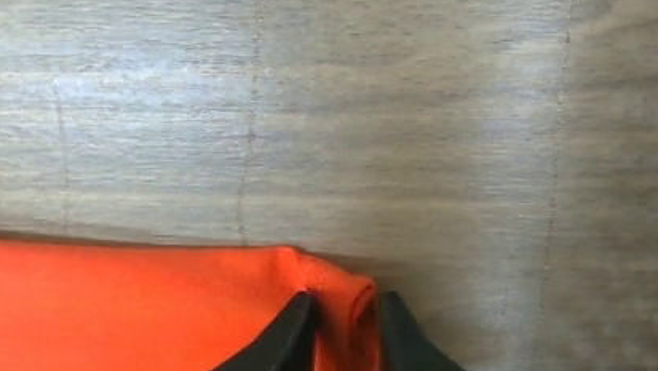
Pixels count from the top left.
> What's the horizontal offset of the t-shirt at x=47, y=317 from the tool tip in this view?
8 centimetres to the left
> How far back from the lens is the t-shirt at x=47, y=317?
About 16 centimetres
